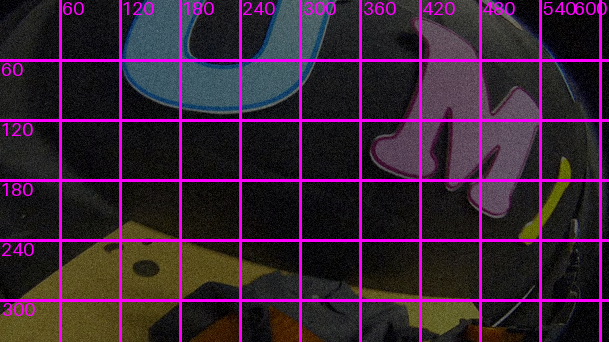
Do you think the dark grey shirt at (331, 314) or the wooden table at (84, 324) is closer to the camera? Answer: The wooden table
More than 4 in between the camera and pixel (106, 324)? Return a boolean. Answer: True
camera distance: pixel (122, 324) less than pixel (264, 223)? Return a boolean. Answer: True
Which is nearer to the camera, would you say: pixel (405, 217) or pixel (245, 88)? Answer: Pixel (245, 88)
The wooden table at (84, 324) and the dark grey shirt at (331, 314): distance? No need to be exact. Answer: 17 in
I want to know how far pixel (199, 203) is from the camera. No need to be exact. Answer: 15 in
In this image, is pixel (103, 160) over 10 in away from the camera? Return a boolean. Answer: True
